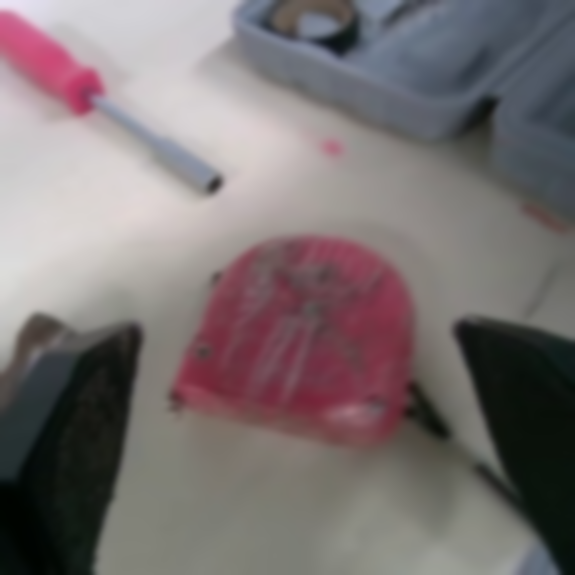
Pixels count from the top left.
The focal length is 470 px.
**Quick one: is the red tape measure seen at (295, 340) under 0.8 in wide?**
nope

